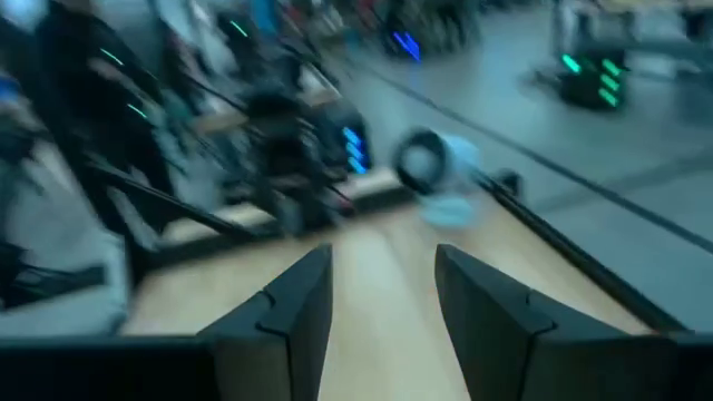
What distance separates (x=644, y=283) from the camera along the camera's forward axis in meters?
1.449

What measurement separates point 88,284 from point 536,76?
4152 mm

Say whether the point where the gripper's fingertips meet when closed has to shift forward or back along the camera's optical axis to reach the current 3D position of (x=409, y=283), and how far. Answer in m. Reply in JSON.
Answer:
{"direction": "forward", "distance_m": 0.450}

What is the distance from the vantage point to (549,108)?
321.0 cm

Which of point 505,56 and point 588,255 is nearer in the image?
point 588,255

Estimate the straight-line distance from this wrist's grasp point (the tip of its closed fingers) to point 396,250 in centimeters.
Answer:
53.8

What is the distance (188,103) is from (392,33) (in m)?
3.799

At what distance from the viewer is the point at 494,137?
9.765 feet

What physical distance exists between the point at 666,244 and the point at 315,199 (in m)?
1.715

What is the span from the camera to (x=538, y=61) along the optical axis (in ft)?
13.787

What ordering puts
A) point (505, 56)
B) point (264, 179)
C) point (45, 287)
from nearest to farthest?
point (264, 179)
point (45, 287)
point (505, 56)

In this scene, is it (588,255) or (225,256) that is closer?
(588,255)

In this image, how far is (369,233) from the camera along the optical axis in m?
0.700

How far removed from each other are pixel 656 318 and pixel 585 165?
86.96 inches

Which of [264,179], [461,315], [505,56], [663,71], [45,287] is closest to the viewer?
[461,315]

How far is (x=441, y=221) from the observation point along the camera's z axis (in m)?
0.673

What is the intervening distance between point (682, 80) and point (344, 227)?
3.290 meters

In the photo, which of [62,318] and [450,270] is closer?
[450,270]

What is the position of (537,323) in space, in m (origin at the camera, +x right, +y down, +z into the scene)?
(0.032, 0.022, 0.063)

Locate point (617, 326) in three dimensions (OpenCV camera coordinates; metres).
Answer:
(0.309, 0.150, 0.422)

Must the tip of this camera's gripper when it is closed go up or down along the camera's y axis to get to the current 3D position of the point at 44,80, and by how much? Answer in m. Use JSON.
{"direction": "up", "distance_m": 0.202}

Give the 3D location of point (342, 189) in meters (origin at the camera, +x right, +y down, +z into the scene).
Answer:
(-0.029, -0.021, 0.829)

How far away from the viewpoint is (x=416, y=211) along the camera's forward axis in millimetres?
735

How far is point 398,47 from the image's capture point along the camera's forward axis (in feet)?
16.954

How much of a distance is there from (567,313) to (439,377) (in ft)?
1.306

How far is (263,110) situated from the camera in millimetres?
511

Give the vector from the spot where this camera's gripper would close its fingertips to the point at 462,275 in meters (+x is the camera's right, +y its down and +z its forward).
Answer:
(0.015, 0.000, -0.023)
